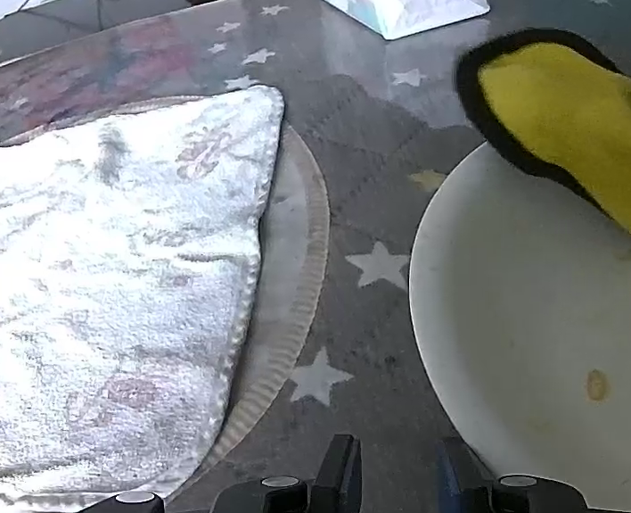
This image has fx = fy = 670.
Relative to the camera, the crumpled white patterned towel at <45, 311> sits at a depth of 289 millimetres.
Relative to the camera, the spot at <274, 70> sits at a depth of 434 millimetres.
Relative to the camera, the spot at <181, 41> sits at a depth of 510 millimetres.
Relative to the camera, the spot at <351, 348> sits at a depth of 241 millimetres.
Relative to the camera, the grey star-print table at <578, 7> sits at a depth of 456 millimetres.
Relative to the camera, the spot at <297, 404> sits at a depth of 226 millimetres.
